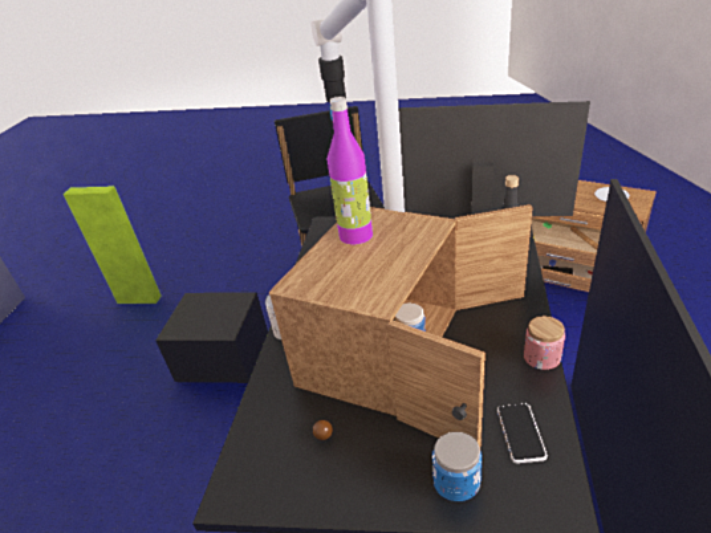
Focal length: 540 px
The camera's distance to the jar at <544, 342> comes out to 1147 millimetres.
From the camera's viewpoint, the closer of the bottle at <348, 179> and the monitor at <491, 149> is the bottle.
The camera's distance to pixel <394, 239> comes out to 1214 millimetres.
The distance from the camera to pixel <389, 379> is 1076 millimetres.
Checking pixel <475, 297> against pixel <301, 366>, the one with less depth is pixel <301, 366>.
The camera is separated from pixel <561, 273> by 2600 millimetres.
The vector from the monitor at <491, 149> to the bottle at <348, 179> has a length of 504 millimetres.
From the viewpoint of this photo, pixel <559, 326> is 1162 millimetres away.
